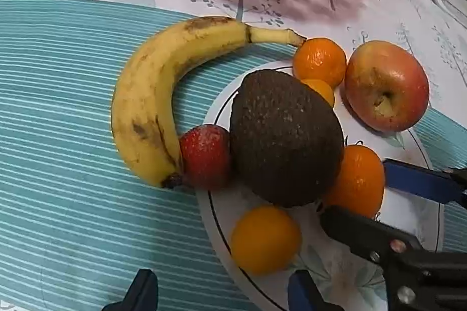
(1) Should a planner that only sees the left half of the picture be able to grasp the banana?
Solution: Yes.
(2) To get the white plate near column 346, row 279 out of the picture by the longest sideways route, do I slide it left or right?
Solution: Left.
(3) Suppose someone pokes the white plate near column 346, row 279 so it slides right in the picture; does it go toward the centre or away from the centre of the frame?
Solution: Away from the centre.
